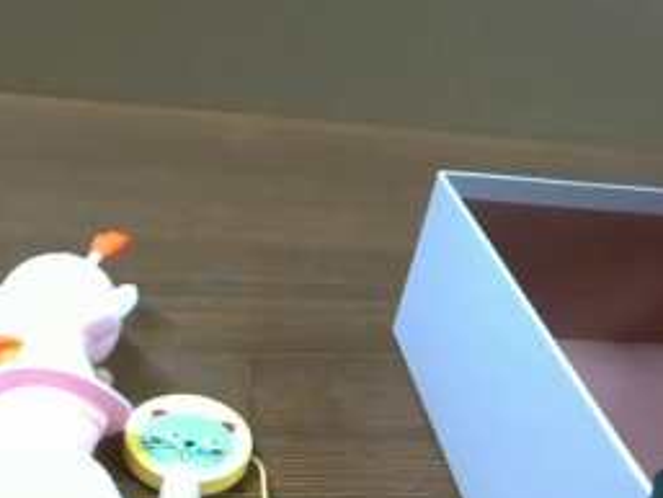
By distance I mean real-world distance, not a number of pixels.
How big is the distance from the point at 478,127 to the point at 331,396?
0.360 m

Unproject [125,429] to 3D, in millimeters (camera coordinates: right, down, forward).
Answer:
(-81, 70, 322)

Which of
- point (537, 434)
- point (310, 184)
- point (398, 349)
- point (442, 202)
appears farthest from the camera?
point (310, 184)

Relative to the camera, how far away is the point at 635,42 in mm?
663

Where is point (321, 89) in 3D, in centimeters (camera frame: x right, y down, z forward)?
(-0.9, -12.1, 63.4)

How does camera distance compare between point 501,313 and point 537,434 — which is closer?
point 537,434

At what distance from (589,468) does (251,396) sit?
15.1cm

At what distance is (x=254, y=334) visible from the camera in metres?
0.405

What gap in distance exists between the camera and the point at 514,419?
314 mm

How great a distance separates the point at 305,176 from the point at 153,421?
0.264 meters

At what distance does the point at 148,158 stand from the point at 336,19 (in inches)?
6.97

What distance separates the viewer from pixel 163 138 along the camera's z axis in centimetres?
57.0

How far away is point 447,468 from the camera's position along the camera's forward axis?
1.166ft

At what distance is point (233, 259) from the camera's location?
456 mm

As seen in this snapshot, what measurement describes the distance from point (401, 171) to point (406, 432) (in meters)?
0.259

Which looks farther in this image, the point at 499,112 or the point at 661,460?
the point at 499,112

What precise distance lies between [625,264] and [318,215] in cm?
17.8

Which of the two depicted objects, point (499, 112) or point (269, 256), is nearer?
point (269, 256)

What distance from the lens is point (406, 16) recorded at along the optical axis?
0.616m

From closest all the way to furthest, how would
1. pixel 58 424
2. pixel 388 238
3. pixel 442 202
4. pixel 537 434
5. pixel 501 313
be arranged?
1. pixel 58 424
2. pixel 537 434
3. pixel 501 313
4. pixel 442 202
5. pixel 388 238

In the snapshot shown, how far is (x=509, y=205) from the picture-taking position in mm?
397

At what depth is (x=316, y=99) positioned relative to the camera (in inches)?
25.09

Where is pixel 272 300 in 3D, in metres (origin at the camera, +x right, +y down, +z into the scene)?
(-0.031, 0.026, 0.431)
